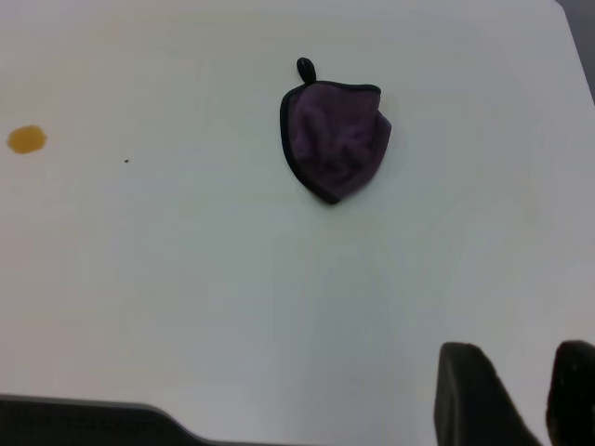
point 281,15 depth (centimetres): 71
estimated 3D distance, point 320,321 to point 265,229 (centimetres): 11
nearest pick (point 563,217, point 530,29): point 563,217
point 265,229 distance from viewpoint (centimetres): 55
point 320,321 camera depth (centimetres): 50
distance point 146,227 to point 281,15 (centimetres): 34
